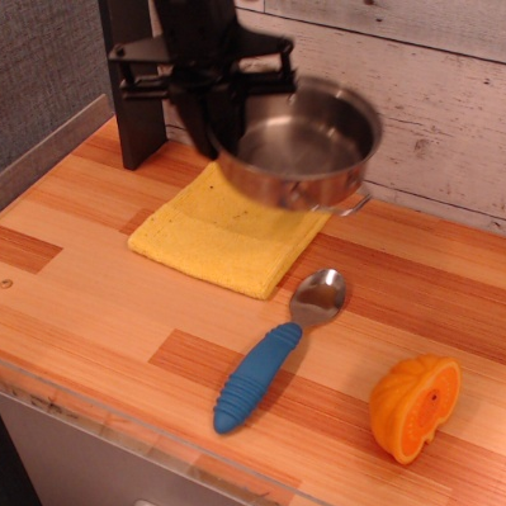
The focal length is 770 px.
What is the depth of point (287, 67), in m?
0.41
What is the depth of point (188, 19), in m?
0.39
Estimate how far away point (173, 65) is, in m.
0.41
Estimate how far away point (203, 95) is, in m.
0.43
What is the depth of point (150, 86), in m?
0.44
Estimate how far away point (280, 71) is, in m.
0.42
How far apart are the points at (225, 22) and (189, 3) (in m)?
0.03
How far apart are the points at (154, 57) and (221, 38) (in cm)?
3.9
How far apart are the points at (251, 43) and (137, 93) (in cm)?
7.5
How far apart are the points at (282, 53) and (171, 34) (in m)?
0.06
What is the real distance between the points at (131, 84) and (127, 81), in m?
0.002
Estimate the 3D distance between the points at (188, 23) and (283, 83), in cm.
5.9
